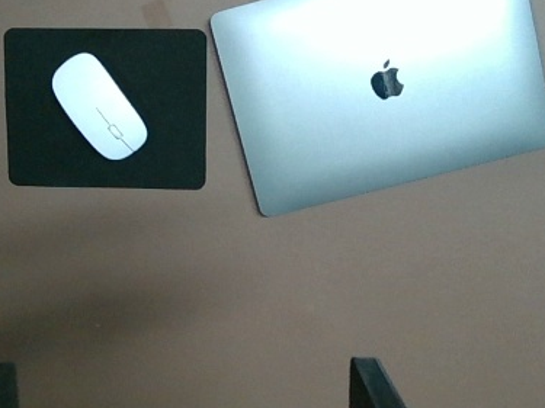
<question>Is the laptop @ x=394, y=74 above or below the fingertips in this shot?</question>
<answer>Above.</answer>
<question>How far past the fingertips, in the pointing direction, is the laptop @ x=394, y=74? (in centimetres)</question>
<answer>39.8 cm.</answer>
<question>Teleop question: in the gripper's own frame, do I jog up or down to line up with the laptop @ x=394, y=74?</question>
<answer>Up.</answer>
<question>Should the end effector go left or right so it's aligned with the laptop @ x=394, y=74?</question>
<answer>Right.</answer>
